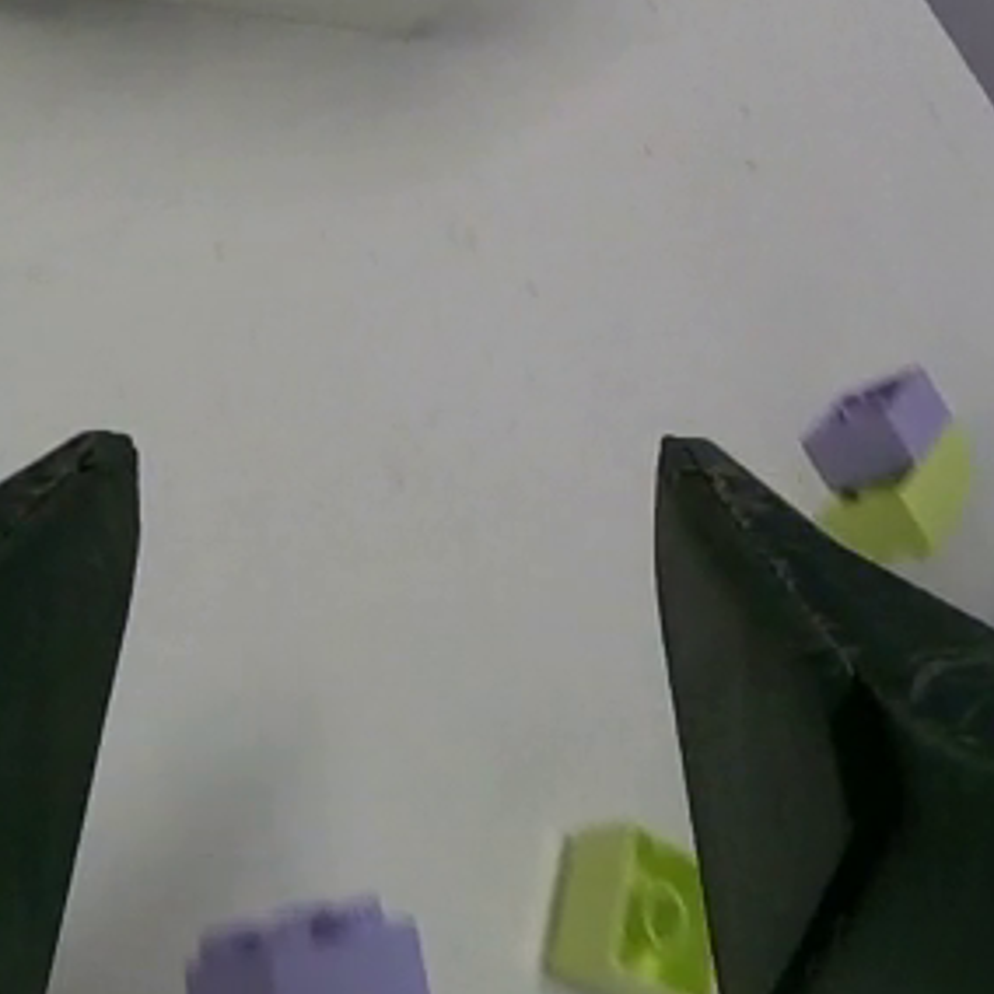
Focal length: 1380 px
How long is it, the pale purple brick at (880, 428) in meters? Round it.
End to end, the pale purple brick at (880, 428) spans about 0.04 m.
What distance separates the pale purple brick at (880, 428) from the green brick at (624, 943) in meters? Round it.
Measured in 3D, the distance from the pale purple brick at (880, 428) to the green brick at (624, 943) is 0.18 m.
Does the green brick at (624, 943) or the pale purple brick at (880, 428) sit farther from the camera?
From the camera's viewpoint, the farther of the green brick at (624, 943) and the pale purple brick at (880, 428) is the pale purple brick.
